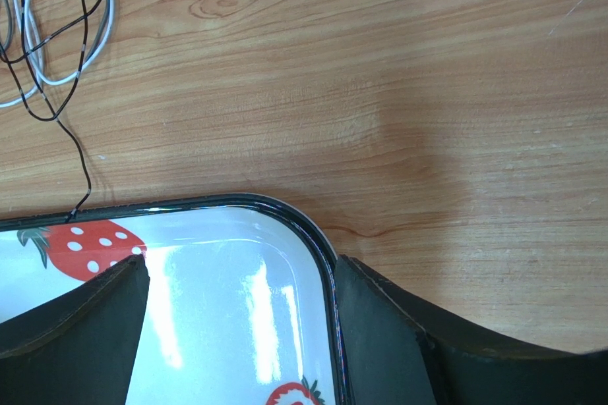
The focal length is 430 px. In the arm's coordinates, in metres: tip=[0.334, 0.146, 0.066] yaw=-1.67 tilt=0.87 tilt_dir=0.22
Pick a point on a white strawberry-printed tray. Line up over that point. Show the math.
White strawberry-printed tray: at (230, 397)
Spot straight below the gripper: (274, 250)
Offset right in the image ≈ -0.026 m
Offset up in the image ≈ -0.076 m
Image right, in the arm's axes = (cos(yaw), sin(yaw)) = (cos(-1.67), sin(-1.67)) = (-0.099, -0.995)
Image up, in the arm's axes = (-sin(yaw), cos(yaw)) = (0.995, -0.099)
Move = offset right · image right + offset up · image up = -0.026 · (-0.099, -0.995) + (-0.076) · (0.995, -0.099) = (-0.073, 0.033) m
Goal = tip + move = (0.334, 0.146) + (-0.073, 0.033) = (0.261, 0.179) m
Length of the move = √((-0.073)² + 0.033²) = 0.080 m
Lined up already (within 0.02 m)? 0.080 ≥ 0.02, so no
